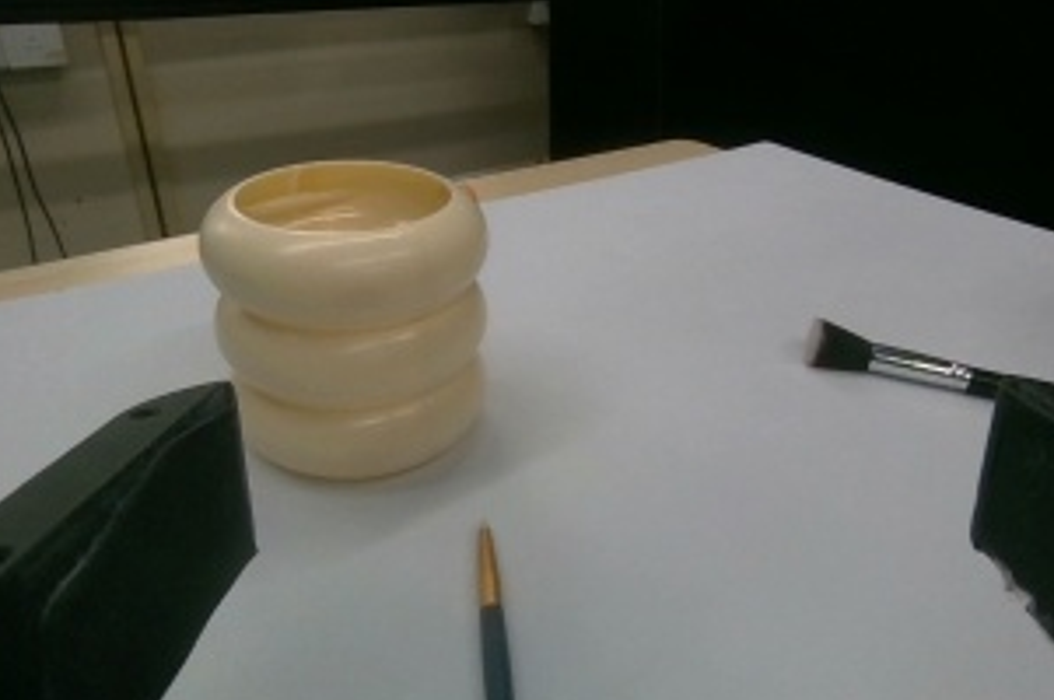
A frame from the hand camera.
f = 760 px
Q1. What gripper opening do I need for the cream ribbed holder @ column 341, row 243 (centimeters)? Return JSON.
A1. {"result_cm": 9.7}

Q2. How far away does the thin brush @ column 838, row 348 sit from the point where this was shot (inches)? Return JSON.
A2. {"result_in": 14.5}

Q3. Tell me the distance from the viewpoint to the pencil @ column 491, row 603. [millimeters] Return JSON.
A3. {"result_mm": 236}

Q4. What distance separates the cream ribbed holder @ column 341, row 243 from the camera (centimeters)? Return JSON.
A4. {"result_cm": 24.3}

